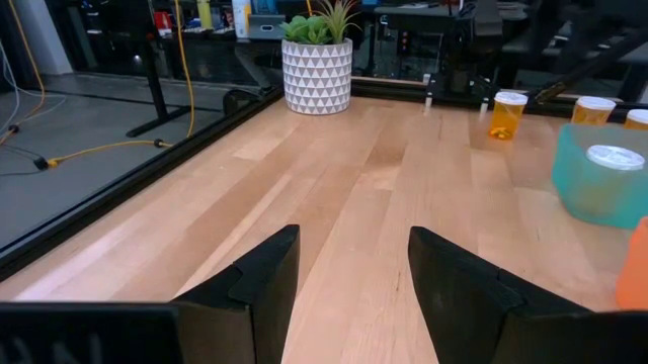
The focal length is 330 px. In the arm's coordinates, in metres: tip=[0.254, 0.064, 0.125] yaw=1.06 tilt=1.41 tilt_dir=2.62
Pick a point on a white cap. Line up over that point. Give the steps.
White cap: at (618, 158)
Where the gripper would land: below the image
Offset right in the image: about 0.279 m
Offset up in the image: about 0.207 m
Image right, in the arm's axes = (cos(yaw), sin(yaw)) = (cos(1.06), sin(1.06)) = (0.489, 0.872)
Image up, in the arm's axes = (-sin(yaw), cos(yaw)) = (-0.872, 0.489)
Move = offset right * image right + offset up * image up = 0.279 * (0.489, 0.872) + 0.207 * (-0.872, 0.489) = (-0.044, 0.345) m
Target = tip + move = (0.254, 0.064) + (-0.044, 0.345) = (0.210, 0.409) m
Distance to move = sqrt((-0.044)^2 + 0.345^2) = 0.348 m
Lined up already (within 0.02 m)? 0.348 >= 0.02, so no
